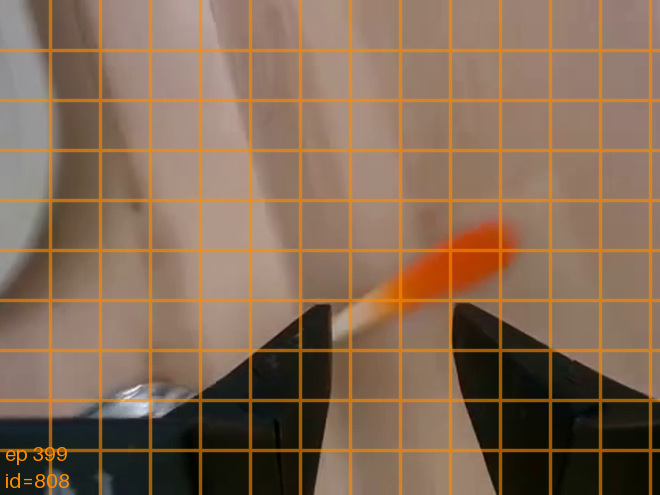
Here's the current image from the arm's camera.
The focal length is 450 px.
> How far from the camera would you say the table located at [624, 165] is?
5.8 inches
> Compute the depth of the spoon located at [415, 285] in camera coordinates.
6.0 inches
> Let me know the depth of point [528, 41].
5.9 inches
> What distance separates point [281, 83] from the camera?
6.3 inches
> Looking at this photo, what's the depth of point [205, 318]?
6.3 inches
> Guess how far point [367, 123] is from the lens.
6.1 inches
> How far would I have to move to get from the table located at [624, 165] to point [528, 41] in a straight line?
2.1 inches
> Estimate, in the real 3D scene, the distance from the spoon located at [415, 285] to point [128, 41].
5.3 inches
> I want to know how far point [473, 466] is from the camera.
5.9 inches
